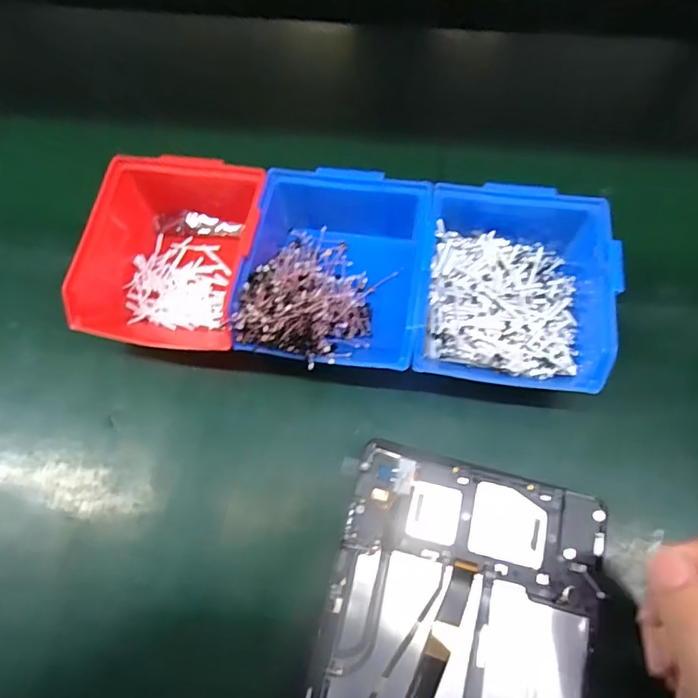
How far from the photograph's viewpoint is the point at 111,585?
1.081ft

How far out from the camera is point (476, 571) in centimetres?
30.3

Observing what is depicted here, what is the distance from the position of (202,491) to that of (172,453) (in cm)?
3.5

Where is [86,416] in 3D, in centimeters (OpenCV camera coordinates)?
(-18.9, 4.9, 36.9)

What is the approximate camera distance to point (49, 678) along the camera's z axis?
0.31 m

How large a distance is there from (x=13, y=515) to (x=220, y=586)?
150 millimetres

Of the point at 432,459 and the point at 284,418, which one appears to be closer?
the point at 432,459

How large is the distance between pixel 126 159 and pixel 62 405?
189 mm

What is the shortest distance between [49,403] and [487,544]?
31.9cm

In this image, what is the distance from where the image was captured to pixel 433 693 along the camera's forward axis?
0.28m

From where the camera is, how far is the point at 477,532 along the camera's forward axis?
0.31 metres

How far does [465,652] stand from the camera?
285mm

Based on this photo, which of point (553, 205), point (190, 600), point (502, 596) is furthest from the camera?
point (553, 205)

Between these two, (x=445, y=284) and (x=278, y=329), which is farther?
(x=445, y=284)

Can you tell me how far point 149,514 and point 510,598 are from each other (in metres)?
0.23

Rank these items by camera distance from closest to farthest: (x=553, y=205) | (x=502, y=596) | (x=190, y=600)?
(x=502, y=596) → (x=190, y=600) → (x=553, y=205)

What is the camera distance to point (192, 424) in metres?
0.37

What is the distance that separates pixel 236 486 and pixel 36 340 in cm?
19.4

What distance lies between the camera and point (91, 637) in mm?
320

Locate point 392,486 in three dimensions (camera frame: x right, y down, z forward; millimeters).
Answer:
(28, 87, 323)

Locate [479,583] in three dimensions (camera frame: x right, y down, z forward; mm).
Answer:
(76, 137, 300)

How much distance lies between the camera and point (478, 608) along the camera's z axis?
11.60 inches
